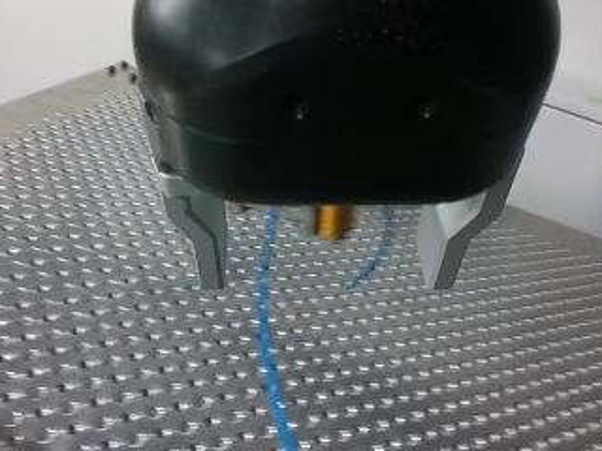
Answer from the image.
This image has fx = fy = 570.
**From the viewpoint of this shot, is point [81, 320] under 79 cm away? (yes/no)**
Yes

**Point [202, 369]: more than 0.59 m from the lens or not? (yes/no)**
No

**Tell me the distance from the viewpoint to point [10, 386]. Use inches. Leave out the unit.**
11.9

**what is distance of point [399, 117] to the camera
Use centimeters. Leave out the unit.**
8.3

